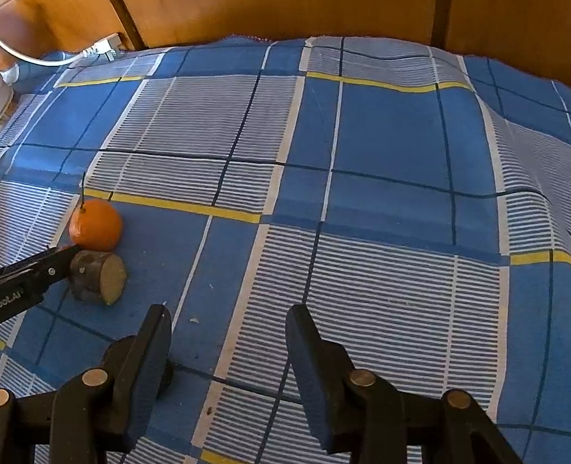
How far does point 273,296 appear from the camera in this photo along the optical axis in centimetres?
20.6

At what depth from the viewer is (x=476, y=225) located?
213mm

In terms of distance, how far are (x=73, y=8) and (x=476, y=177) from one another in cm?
51.3

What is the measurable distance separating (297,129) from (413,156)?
9.6 cm

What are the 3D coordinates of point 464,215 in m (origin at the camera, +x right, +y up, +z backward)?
(0.129, 0.010, -0.217)

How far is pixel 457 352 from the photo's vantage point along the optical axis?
17.9cm

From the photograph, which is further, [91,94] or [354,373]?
[91,94]

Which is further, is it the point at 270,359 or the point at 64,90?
the point at 64,90

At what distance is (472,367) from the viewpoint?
0.172 metres

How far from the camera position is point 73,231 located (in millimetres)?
207

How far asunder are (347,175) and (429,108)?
0.360 ft

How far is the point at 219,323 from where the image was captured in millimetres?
200

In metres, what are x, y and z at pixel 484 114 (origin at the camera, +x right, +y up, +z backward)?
(0.170, 0.094, -0.234)

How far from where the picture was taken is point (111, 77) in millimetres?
342

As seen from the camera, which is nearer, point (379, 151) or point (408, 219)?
point (408, 219)

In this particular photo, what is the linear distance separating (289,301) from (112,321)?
121mm

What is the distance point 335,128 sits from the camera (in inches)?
10.40

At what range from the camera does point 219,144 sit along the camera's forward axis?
26.8 centimetres

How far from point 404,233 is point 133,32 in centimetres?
42.2

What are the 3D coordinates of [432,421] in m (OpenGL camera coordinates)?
(0.040, -0.047, -0.071)

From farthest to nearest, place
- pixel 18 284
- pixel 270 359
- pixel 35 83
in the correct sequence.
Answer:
pixel 35 83, pixel 270 359, pixel 18 284

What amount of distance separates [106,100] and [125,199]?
157 millimetres

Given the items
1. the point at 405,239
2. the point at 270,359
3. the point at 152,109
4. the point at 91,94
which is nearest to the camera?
the point at 270,359
